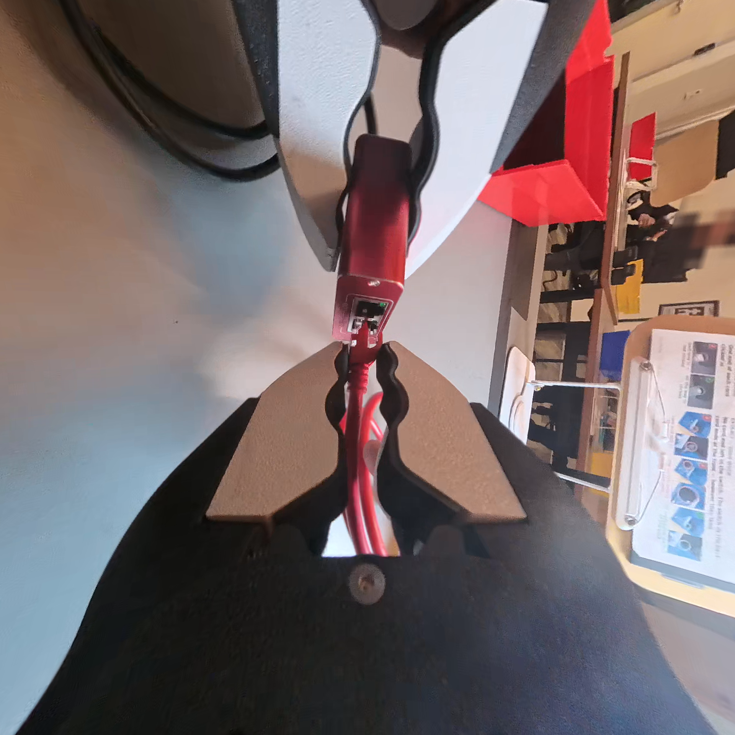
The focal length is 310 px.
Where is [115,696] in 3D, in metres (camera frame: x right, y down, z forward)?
(-0.032, 0.042, 0.039)

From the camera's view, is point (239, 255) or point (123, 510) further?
point (239, 255)

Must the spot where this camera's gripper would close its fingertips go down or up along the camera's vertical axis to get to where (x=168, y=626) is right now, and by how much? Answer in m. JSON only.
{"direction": "down", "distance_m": 0.046}

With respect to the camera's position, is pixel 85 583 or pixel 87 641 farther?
pixel 85 583

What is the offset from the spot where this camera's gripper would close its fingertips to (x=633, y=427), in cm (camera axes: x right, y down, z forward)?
(33.3, 8.3, 24.1)

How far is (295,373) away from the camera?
106mm

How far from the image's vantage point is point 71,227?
0.12 m

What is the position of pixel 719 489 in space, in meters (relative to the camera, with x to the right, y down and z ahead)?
(0.410, 0.141, 0.359)

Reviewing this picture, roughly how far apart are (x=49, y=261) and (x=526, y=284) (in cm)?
57.8

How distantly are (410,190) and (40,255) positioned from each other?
136 mm

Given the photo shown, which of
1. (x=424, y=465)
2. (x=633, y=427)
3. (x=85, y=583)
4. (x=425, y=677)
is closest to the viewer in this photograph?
(x=425, y=677)

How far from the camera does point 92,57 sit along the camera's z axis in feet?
0.37

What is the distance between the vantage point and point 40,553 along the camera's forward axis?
11.4 cm

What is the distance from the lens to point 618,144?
58.49 inches

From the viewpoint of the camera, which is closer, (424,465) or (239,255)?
(424,465)

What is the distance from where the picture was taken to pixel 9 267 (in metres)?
0.10

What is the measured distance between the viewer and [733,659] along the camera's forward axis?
279.2 centimetres

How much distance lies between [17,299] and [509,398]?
52.7 cm

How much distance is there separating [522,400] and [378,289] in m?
0.51

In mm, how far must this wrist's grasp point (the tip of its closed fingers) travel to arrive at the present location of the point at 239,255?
86

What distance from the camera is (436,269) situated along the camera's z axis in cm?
31.0

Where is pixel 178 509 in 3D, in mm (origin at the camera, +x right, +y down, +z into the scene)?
(-39, 30, 64)

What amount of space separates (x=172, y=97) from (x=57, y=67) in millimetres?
37

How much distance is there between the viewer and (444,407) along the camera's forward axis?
92 mm

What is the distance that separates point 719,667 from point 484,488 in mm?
5033

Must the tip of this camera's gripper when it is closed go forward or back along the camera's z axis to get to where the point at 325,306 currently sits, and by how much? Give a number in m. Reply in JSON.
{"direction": "forward", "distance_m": 0.064}

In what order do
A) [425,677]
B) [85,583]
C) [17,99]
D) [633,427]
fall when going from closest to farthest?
1. [425,677]
2. [17,99]
3. [85,583]
4. [633,427]
